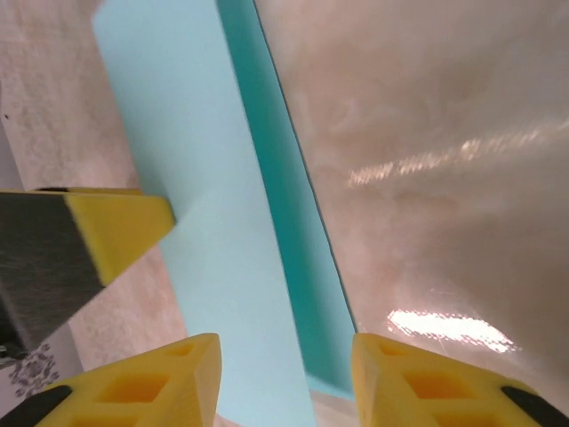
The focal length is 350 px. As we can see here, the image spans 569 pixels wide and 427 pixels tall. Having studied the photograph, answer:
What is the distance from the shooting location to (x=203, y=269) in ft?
0.610

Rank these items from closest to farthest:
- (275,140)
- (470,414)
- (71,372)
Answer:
(470,414)
(275,140)
(71,372)

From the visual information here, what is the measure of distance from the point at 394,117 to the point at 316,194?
40 millimetres

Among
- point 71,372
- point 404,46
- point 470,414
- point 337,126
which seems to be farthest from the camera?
point 71,372

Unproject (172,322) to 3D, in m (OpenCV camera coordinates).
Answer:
(-0.083, 0.078, 0.258)

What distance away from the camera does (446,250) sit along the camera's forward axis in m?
0.098

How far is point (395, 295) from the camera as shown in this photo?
114 mm

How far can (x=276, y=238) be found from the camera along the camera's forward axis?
14.5 centimetres

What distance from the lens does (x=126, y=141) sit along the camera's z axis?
23.9 cm

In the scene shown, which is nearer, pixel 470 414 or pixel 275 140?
pixel 470 414

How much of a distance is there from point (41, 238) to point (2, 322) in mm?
29

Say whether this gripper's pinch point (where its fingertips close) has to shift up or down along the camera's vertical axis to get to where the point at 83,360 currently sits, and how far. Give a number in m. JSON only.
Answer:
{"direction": "down", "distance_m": 0.221}

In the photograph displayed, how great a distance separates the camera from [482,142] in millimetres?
85

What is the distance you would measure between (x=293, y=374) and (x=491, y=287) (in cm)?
10.0

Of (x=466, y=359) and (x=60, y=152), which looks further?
(x=60, y=152)

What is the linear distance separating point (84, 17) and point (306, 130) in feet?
0.705

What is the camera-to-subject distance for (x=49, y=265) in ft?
0.371

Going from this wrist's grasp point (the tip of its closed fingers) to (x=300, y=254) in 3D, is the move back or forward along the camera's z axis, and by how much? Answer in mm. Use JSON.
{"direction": "forward", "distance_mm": 48}

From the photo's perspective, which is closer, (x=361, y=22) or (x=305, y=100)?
(x=361, y=22)

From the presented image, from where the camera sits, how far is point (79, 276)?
120mm

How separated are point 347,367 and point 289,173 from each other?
0.080m

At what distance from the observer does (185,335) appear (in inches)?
9.76

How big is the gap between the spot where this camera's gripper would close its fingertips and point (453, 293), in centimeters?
5.0

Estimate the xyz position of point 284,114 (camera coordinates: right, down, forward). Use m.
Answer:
(0.000, -0.038, 0.128)

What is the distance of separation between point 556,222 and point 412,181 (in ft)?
0.114

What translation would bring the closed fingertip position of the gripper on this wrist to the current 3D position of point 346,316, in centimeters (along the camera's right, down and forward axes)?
(2.2, 0.2, 3.8)

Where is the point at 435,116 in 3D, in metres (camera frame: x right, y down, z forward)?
(0.039, -0.026, 0.091)
